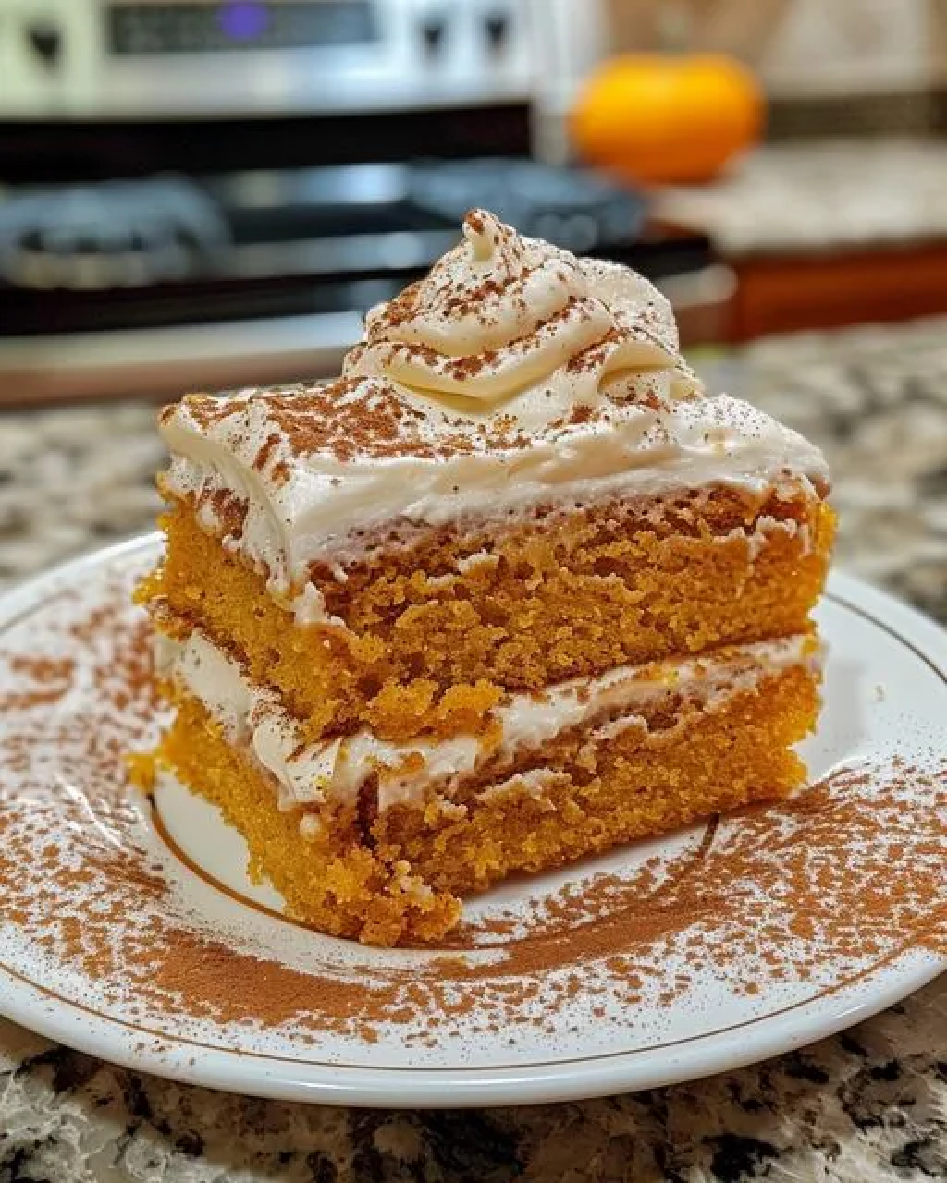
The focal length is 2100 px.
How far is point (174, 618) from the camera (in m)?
0.331
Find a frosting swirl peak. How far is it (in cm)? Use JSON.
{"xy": [522, 331], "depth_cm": 31.2}
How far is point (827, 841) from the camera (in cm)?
30.0
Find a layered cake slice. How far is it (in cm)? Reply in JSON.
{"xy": [485, 594], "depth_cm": 30.3}
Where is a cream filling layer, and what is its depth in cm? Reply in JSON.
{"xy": [454, 753], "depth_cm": 30.2}
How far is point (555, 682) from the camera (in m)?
0.314
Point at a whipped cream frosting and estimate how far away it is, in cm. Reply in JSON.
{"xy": [472, 416], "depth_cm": 30.6}
